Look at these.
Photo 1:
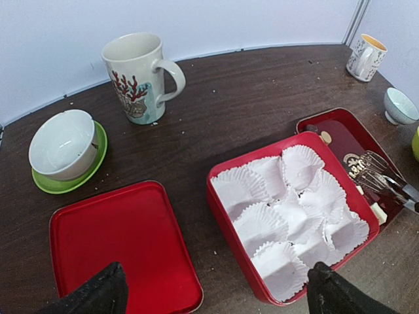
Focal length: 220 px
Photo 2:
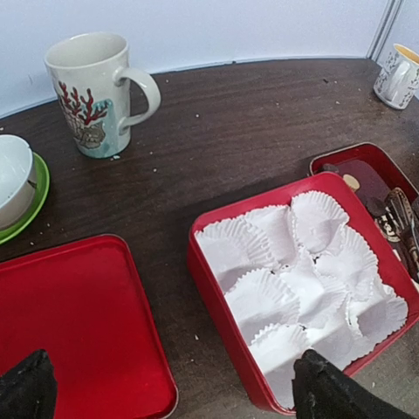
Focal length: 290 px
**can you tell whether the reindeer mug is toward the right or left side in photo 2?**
left

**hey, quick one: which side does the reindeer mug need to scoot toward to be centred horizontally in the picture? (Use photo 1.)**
right

